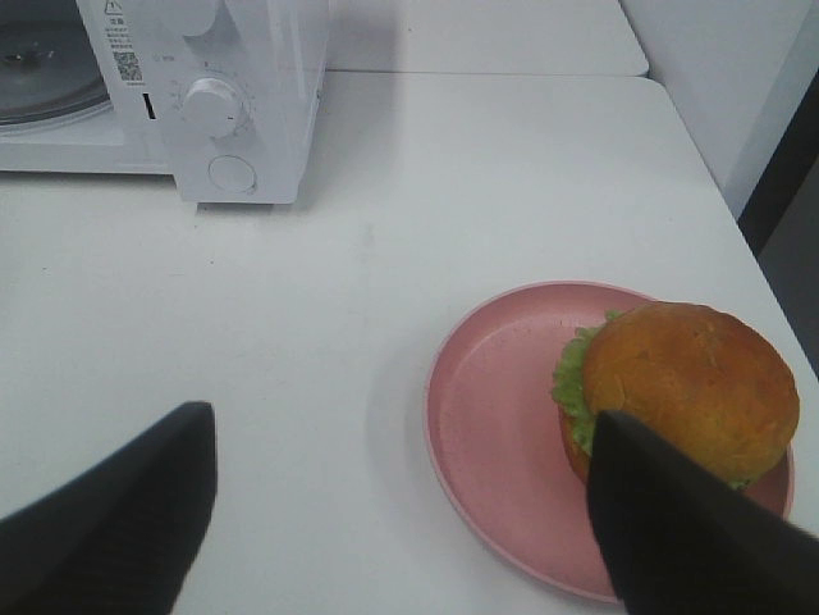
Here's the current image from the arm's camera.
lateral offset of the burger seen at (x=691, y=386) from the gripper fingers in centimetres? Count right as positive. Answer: 13.2
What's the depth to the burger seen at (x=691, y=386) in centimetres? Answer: 30.4
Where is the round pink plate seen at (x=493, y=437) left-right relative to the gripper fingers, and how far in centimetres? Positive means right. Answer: 5.0
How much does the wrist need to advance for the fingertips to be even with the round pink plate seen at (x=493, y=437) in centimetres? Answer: 23.0
